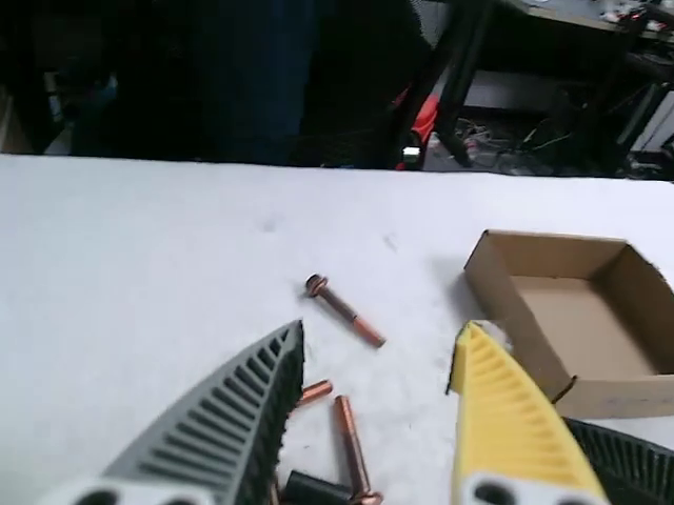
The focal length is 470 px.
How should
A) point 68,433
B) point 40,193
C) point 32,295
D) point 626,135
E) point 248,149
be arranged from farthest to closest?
point 626,135
point 248,149
point 40,193
point 32,295
point 68,433

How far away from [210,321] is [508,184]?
0.389 meters

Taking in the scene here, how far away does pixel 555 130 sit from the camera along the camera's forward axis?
2.264m

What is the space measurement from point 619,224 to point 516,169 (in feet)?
5.287

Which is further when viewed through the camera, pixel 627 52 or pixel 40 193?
pixel 627 52

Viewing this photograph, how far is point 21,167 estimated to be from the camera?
42.2 centimetres

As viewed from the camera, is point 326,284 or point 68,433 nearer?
point 68,433

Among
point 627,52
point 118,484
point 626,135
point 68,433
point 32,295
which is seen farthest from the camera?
point 626,135

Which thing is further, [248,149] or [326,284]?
[248,149]

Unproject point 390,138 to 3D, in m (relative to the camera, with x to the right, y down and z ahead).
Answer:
(0.086, -0.191, 0.791)

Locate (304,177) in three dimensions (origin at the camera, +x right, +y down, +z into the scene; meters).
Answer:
(-0.035, -0.079, 0.491)

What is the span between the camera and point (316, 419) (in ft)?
0.958

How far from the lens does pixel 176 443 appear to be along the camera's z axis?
0.084 metres

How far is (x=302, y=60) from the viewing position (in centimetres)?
50.6

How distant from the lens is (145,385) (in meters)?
0.289

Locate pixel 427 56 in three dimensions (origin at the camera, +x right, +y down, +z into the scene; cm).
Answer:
(12.7, -28.2, 68.1)

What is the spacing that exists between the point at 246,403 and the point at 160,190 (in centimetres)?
37.5

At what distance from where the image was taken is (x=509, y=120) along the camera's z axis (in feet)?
8.026

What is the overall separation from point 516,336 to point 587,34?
2.317m

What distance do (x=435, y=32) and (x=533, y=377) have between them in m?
0.501

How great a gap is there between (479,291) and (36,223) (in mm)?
354

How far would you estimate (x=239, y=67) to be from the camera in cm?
46.7

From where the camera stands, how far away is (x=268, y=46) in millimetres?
465
